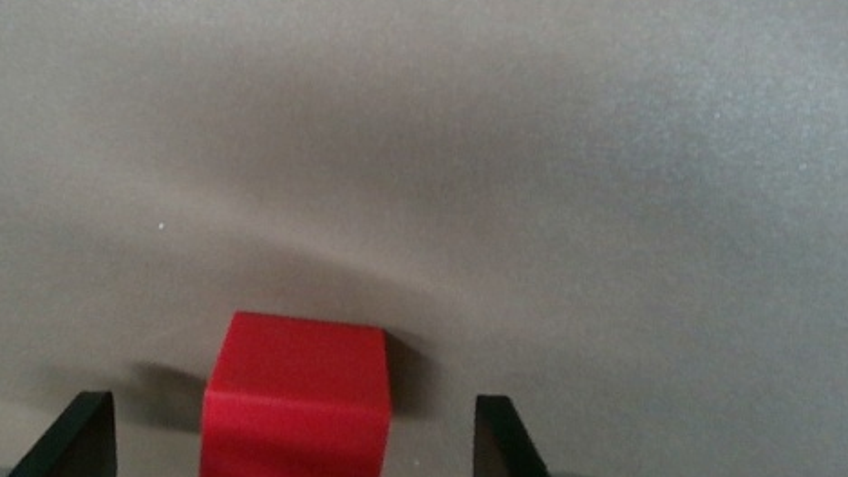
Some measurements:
Question: How far am I from the red cube, measured at the fingertips?
[1] 41 millimeters [2] 64 millimeters
Answer: 1

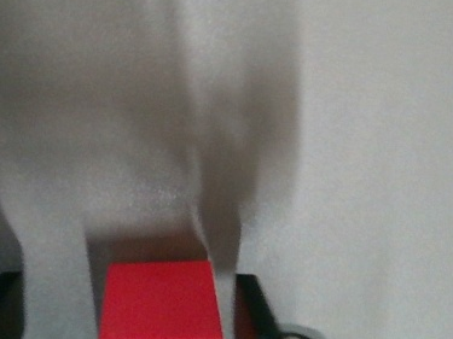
Question: How far am I from the red cube, measured at the fingertips?
[1] 66 millimeters [2] 39 millimeters
Answer: 2

